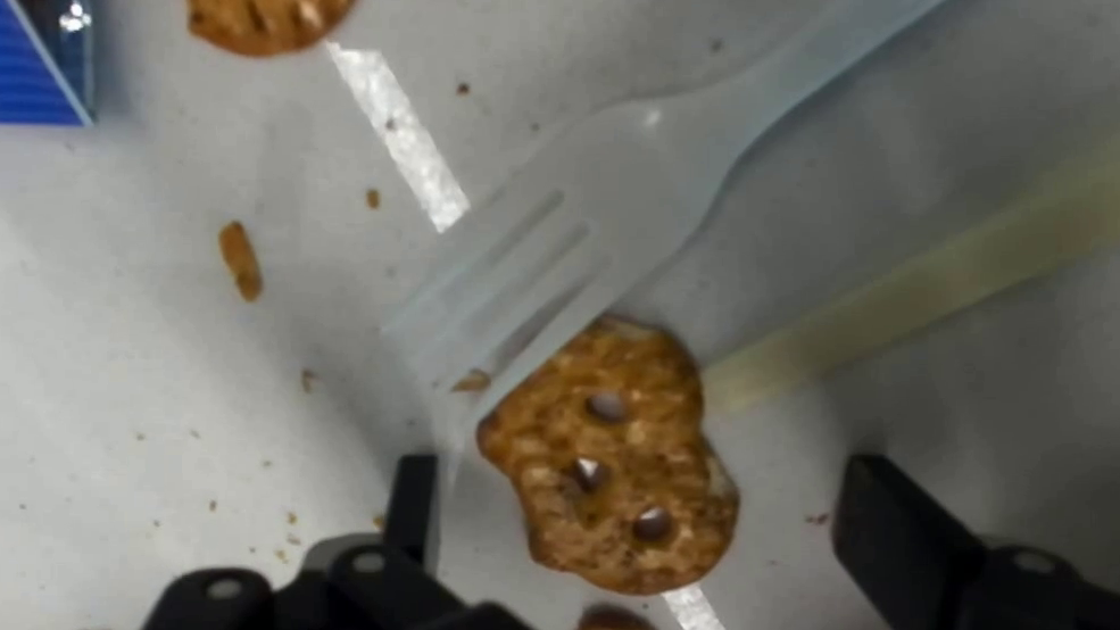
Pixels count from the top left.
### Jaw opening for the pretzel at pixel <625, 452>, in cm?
Just about 3.7 cm.

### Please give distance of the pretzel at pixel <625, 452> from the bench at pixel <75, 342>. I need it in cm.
Roughly 10.5 cm in a straight line.

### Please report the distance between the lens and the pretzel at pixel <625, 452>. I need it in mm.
Approximately 156 mm.

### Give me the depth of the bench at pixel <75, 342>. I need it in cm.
15.6 cm, roughly.

